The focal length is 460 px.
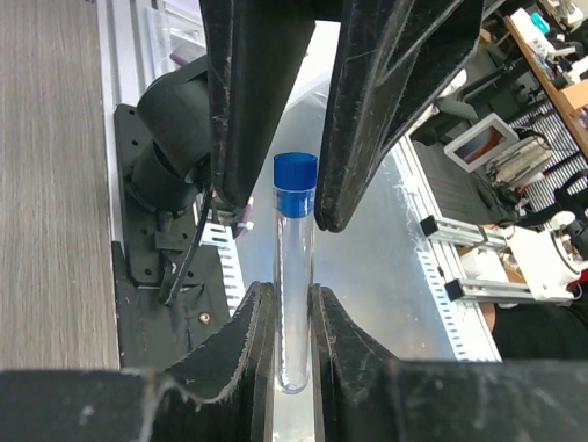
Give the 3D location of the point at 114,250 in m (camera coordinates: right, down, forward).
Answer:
(-0.156, 0.025, 0.396)

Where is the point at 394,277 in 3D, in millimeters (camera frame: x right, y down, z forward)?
(142, 80, 636)

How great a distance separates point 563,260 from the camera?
855 millimetres

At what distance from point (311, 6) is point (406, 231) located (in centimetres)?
60.0

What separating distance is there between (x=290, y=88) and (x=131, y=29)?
489 mm

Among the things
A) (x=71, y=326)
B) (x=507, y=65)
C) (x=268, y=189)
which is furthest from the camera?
(x=507, y=65)

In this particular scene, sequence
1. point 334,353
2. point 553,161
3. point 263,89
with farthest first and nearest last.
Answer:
point 553,161, point 263,89, point 334,353

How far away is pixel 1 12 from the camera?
450 mm

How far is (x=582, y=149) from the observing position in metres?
2.24

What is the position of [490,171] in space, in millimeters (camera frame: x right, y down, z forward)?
(1630, -414, 3760)

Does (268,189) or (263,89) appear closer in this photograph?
(263,89)

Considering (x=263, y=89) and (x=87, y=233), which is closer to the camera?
(x=263, y=89)

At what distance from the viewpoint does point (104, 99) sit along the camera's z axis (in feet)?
1.56

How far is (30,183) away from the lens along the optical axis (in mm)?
379

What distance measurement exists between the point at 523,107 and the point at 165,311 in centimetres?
366.6

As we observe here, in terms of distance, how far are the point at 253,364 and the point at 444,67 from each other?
0.351 feet

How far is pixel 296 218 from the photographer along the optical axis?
132 mm

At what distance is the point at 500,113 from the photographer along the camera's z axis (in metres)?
3.49

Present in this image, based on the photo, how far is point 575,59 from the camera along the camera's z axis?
2.85 meters

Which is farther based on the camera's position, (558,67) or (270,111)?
(558,67)

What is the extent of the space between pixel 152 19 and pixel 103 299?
39.0 cm

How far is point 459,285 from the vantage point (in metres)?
0.69

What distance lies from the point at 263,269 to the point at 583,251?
0.69 meters
